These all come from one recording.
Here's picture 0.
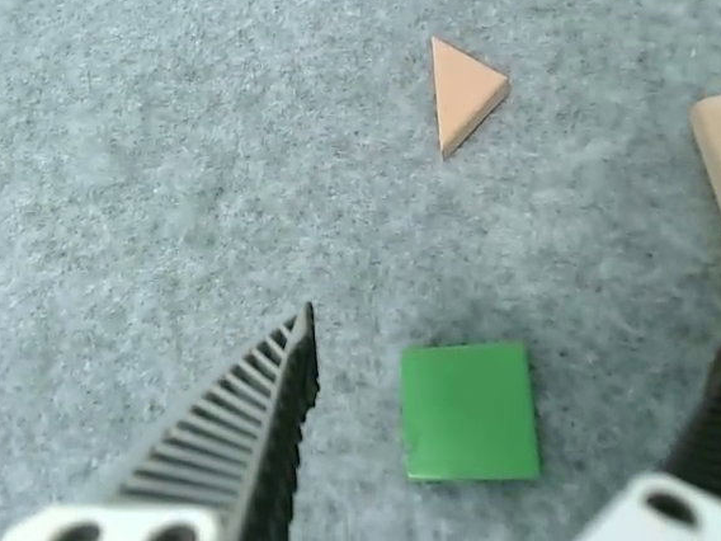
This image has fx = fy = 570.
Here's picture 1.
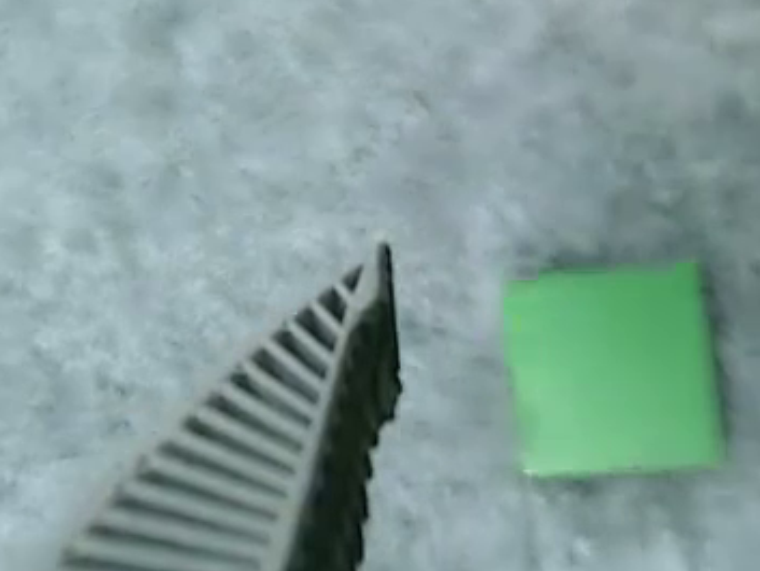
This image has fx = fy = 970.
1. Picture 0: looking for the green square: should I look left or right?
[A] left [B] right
[B]
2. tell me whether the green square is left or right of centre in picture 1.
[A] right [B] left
[A]
